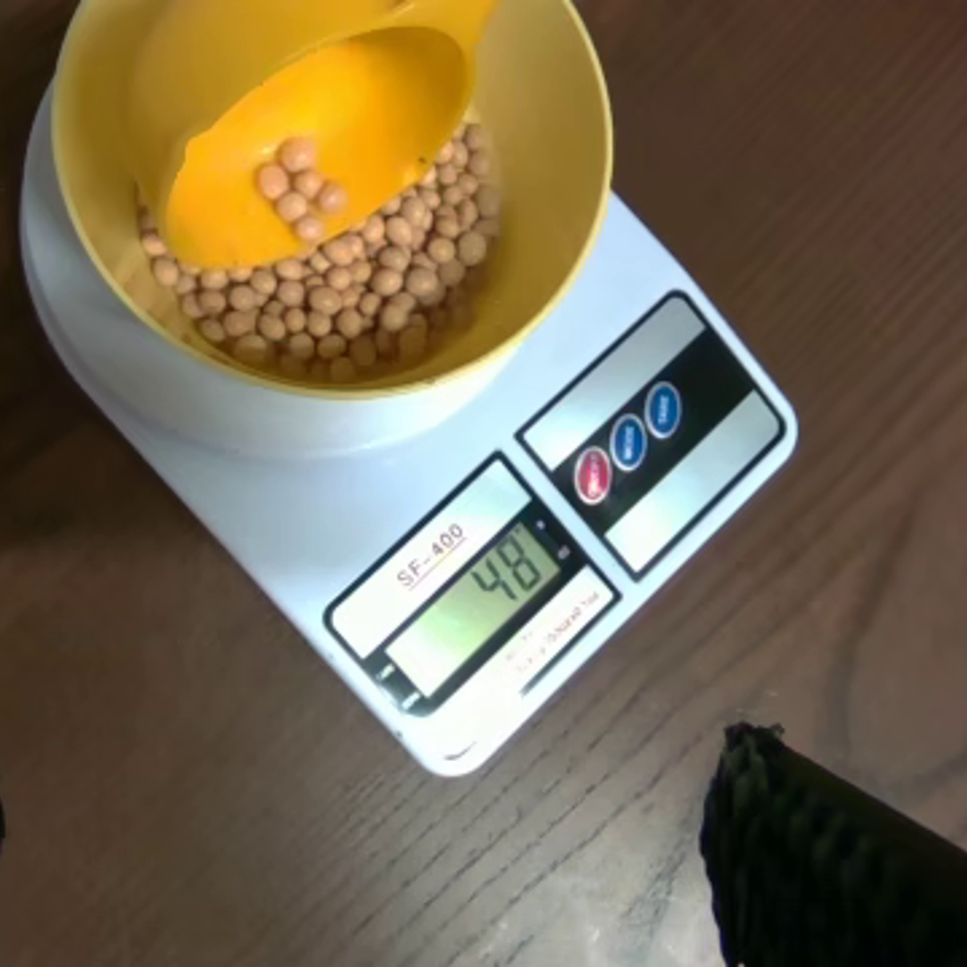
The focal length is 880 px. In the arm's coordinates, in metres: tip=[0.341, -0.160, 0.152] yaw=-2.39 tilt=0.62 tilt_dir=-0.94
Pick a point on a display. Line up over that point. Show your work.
Display: at (506, 570)
Spot straight below the gripper: (300, 688)
Gap right in the image ≈ 0.055 m
Gap up in the image ≈ 0.034 m
Image right, in the arm's axes = (cos(yaw), sin(yaw)) = (cos(-2.39), sin(-2.39)) = (-0.731, -0.683)
Image up, in the arm's axes = (-sin(yaw), cos(yaw)) = (0.683, -0.731)
Move = gap right × image right + gap up × image up = 0.055 × (-0.731, -0.683) + 0.034 × (0.683, -0.731) = (-0.017, -0.062) m
Goal = tip + move = (0.341, -0.160) + (-0.017, -0.062) = (0.324, -0.222) m
Length of the move = √((-0.017)² + (-0.062)²) = 0.064 m
Lined up already (within 0.02 m)? 0.064 ≥ 0.02, so no
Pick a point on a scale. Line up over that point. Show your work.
Scale: at (436, 490)
Spot straight below the gripper: (300, 688)
Gap right in the image ≈ 0.036 m
Gap up in the image ≈ 0.056 m
Image right, in the arm's axes = (cos(yaw), sin(yaw)) = (cos(-2.39), sin(-2.39)) = (-0.731, -0.683)
Image up, in the arm's axes = (-sin(yaw), cos(yaw)) = (0.683, -0.731)
Move = gap right × image right + gap up × image up = 0.036 × (-0.731, -0.683) + 0.056 × (0.683, -0.731) = (0.012, -0.066) m
Goal = tip + move = (0.341, -0.160) + (0.012, -0.066) = (0.353, -0.226) m
Length of the move = √(0.012² + (-0.066)²) = 0.067 m
Lined up already (within 0.02 m)? 0.067 ≥ 0.02, so no
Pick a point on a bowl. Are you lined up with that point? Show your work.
Bowl: at (549, 162)
Spot straight below the gripper: (300, 688)
Gap right in the image ≈ 0.054 m
Gap up in the image ≈ 0.128 m
Image right, in the arm's axes = (cos(yaw), sin(yaw)) = (cos(-2.39), sin(-2.39)) = (-0.731, -0.683)
Image up, in the arm's axes = (-sin(yaw), cos(yaw)) = (0.683, -0.731)
Move = gap right × image right + gap up × image up = 0.054 × (-0.731, -0.683) + 0.128 × (0.683, -0.731) = (0.048, -0.130) m
Goal = tip + move = (0.341, -0.160) + (0.048, -0.130) = (0.389, -0.290) m
Length of the move = √(0.048² + (-0.130)²) = 0.139 m
Lined up (within 0.02 m)? 0.139 ≥ 0.02, so no
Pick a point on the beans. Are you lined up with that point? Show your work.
Beans: at (337, 296)
Spot straight below the gripper: (300, 688)
Gap right in the image ≈ 0.005 m
Gap up in the image ≈ 0.098 m
Image right, in the arm's axes = (cos(yaw), sin(yaw)) = (cos(-2.39), sin(-2.39)) = (-0.731, -0.683)
Image up, in the arm's axes = (-sin(yaw), cos(yaw)) = (0.683, -0.731)
Move = gap right × image right + gap up × image up = 0.005 × (-0.731, -0.683) + 0.098 × (0.683, -0.731) = (0.063, -0.075) m
Goal = tip + move = (0.341, -0.160) + (0.063, -0.075) = (0.404, -0.235) m
Length of the move = √(0.063² + (-0.075)²) = 0.098 m
Lined up (within 0.02 m)? 0.098 ≥ 0.02, so no
